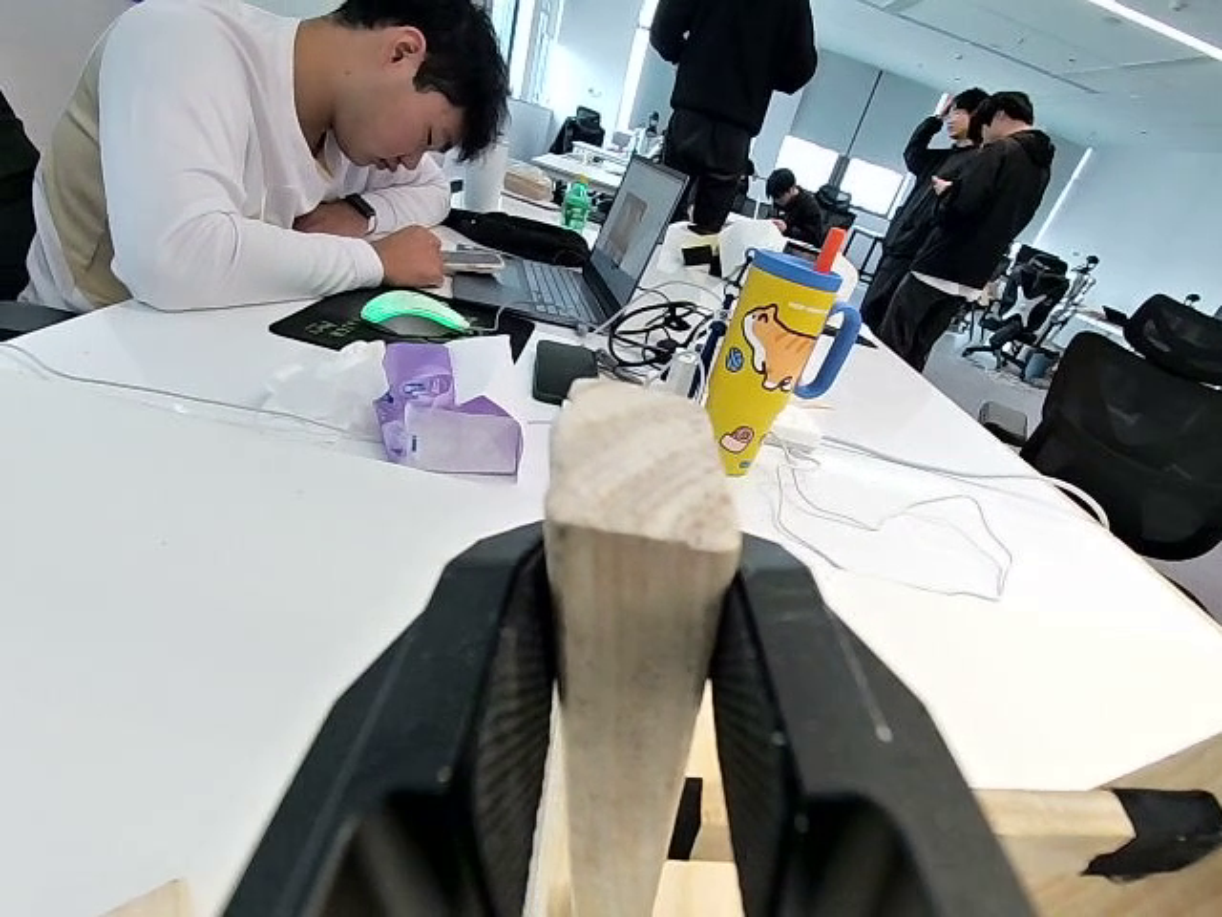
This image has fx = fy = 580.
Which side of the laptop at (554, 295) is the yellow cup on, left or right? right
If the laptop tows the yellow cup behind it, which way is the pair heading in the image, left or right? left
